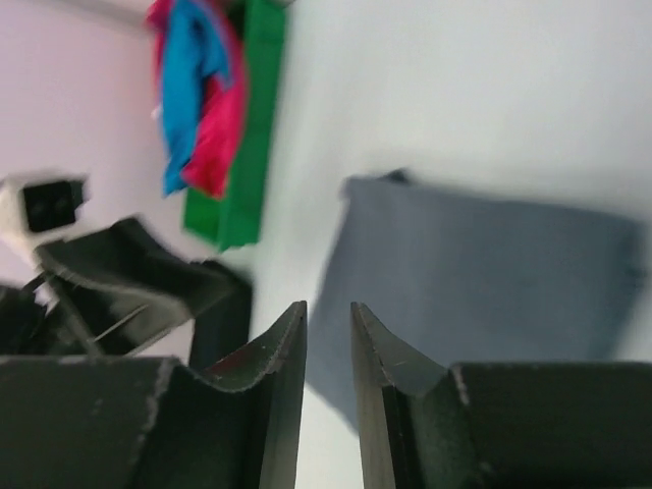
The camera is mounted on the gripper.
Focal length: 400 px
estimated depth of the surface at (128, 66) = 69.3 centimetres
camera proximity the surface at (488, 25) vs the surface at (253, 171) = the surface at (488, 25)
the grey t-shirt near (480, 275) z distance from camera = 25.6 centimetres
closer: the surface at (284, 89) or the surface at (330, 269) = the surface at (330, 269)
the surface at (590, 188) distance from viewpoint = 21.3 centimetres
straight-line distance the surface at (253, 171) to the grey t-shirt near (480, 275) = 38.5 centimetres
the surface at (299, 95) depth from viewpoint = 50.2 centimetres
3D dist the surface at (330, 269) to the surface at (284, 89) = 27.7 centimetres
